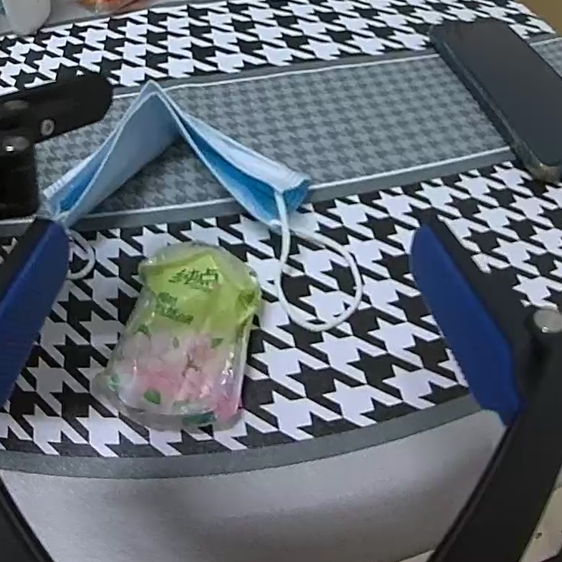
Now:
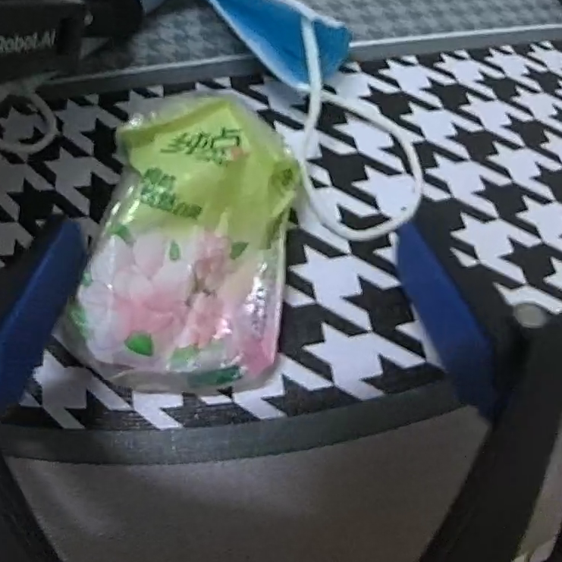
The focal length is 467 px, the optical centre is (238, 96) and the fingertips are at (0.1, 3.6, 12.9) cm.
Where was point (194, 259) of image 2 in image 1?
[188, 347]
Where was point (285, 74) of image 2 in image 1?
[258, 213]
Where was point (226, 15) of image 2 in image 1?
[214, 171]
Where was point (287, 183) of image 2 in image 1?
[250, 301]
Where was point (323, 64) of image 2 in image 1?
[287, 205]
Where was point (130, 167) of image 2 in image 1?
[148, 288]
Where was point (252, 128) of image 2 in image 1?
[226, 268]
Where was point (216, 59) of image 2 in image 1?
[206, 202]
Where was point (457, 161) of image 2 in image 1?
[379, 280]
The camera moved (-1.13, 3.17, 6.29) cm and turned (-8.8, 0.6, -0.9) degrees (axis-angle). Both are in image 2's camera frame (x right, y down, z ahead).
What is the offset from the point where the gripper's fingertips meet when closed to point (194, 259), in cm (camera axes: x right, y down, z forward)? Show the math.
Same point in image 1: (188, 347)
Lens distortion: too large to triangulate
Estimated depth ≈ 10.2 cm
Right of the camera = (x − centre x) × depth / focal length = (194 − 238) × 10.2 / 467 = -1.0 cm
Down from the camera = (y − centre y) × depth / focal length = (259 − 96) × 10.2 / 467 = 3.6 cm
Offset = (right, down, depth) − fingertips = (-1.0, 3.6, 10.2) − (0.1, 3.6, 12.9) = (-1.1, 0.0, -2.7) cm
Between the fingers? maybe
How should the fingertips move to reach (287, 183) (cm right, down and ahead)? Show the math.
Same point in image 1: (250, 301)
Lens distortion: significant, but it mostly cancels in the depth
With the camera's turn undone = (250, 301) rotated by (8.8, -0.6, 0.9) degrees = (242, 220)
Parallax in x = 242 − 287 = -45 px
Pixels from centre = 242 − 238 = 4 px
Depth = (focal length × move right − pixels from centre × move ahead) / parallax = (467 × (-1.13) − 4 × 6.29) / (-45) = (-527.71 − 25.16) / (-45) = -552.87 / (-45) = 12.3 cm
Right of the camera = (x − centre x) × depth / focal length = (287 − 238) × 12.3 / 467 = 1.3 cm
Down from the camera = (y − centre y) × depth / focal length = (183 − 96) × 12.3 / 467 = 2.3 cm
Offset = (right, down, depth) − fingertips = (1.3, 2.3, 12.3) − (0.1, 3.6, 12.9) = (1.2, -1.3, -0.6) cm
Between the fingers? maybe
